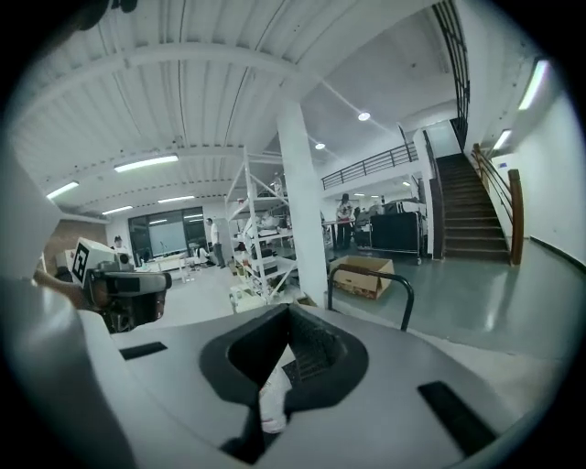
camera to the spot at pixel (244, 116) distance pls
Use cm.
The camera is 167 cm from the spot at pixel (244, 116).

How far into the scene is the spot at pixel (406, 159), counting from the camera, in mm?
4286 mm.

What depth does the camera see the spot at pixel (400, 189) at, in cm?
Close to 551 cm.

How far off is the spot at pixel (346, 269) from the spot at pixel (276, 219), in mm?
They're about 1053 mm apart.

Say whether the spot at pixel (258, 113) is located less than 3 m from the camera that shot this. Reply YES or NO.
YES

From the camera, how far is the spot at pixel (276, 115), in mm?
It's about 1548 mm away.

